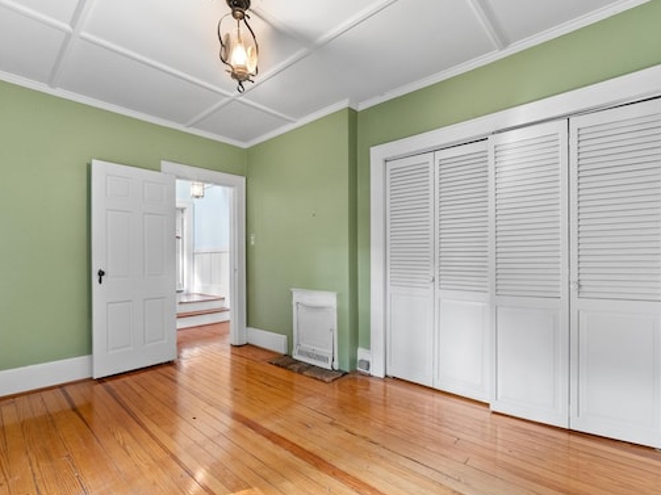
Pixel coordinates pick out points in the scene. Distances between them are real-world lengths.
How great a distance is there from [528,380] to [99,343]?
3729mm

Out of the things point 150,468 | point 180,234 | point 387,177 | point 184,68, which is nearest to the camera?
point 150,468

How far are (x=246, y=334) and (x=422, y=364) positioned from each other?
2.39m

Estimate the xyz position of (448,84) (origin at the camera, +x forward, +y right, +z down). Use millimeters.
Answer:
(2925, 985, -1383)

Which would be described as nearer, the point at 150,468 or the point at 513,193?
the point at 150,468

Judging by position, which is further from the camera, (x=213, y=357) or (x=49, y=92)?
(x=213, y=357)

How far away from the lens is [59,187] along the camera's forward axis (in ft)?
9.85

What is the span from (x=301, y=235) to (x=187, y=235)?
4.18 meters

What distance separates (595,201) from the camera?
2343 millimetres

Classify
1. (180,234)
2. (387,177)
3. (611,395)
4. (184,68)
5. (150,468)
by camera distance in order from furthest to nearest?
1. (180,234)
2. (387,177)
3. (184,68)
4. (611,395)
5. (150,468)

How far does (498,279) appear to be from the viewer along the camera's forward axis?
2684 mm

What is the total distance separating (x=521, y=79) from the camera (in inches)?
102

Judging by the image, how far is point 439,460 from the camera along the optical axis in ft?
6.68

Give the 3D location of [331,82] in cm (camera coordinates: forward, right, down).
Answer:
(302, 0, -149)

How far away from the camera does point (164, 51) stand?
2.46m

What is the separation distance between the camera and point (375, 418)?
2.53m

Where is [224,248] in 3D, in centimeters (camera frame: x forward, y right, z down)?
(655, -216, 3)

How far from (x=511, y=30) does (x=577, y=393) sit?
8.24 feet

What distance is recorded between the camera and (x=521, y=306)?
2.59m

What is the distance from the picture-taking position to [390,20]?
2256mm

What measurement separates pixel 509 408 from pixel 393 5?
290 cm

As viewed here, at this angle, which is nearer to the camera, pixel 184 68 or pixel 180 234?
pixel 184 68

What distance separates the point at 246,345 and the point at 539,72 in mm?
4105
